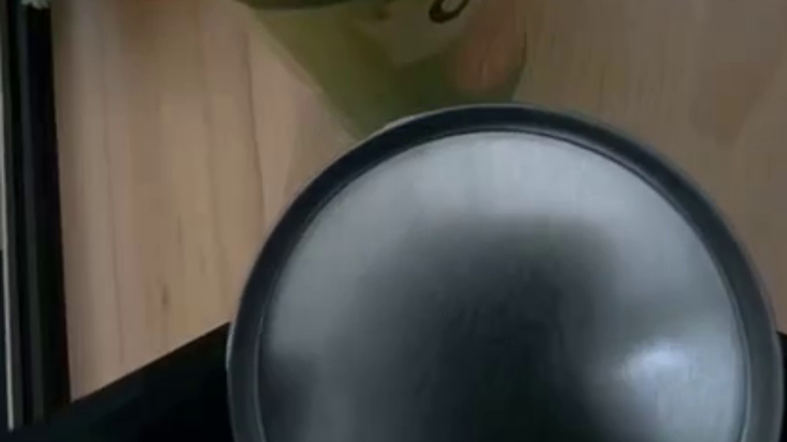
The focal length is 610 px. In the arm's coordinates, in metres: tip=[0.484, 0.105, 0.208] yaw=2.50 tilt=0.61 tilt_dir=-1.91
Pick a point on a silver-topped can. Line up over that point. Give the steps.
Silver-topped can: pixel (501, 356)
Spot straight below the gripper: (503, 333)
Gap right in the picture ≈ 0.004 m
Gap up in the picture ≈ -0.005 m
Picture right, in the arm's axes = (cos(yaw), sin(yaw)) = (cos(2.50), sin(2.50)) = (-0.801, 0.598)
Picture up, in the arm's axes = (-sin(yaw), cos(yaw)) = (-0.598, -0.801)
Move = gap right × picture right + gap up × picture up = 0.004 × (-0.801, 0.598) + (-0.005) × (-0.598, -0.801) = (0.000, 0.006) m
New position = tip + move = (0.484, 0.105) + (0.000, 0.006) = (0.484, 0.111) m
Length of the move = √(0.000² + 0.006²) = 0.006 m
Already lined up (within 0.02 m)? 0.006 < 0.02, so yes
